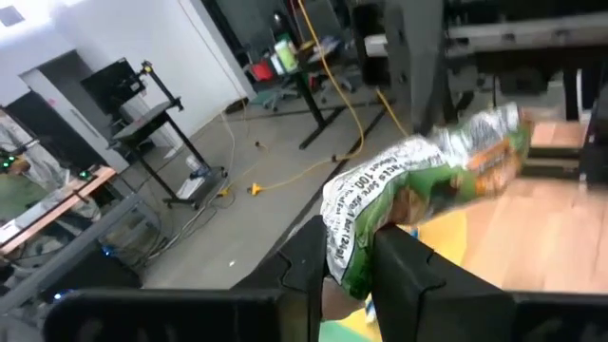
1. Depth estimate for the spot at <76, 287>, please. (in metres)
approx. 2.28 meters
2. Depth estimate for the spot at <381, 267>, please. (in metres)
approx. 0.08 meters
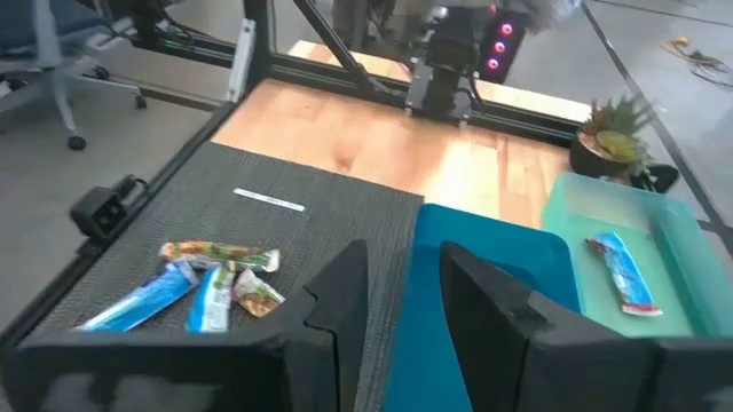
3. Depth estimate for the spot at <363, 73>, please. (in metres)
approx. 0.70 meters
4. Depth estimate for the spot at <159, 248>, please. (in metres)
approx. 0.45 meters
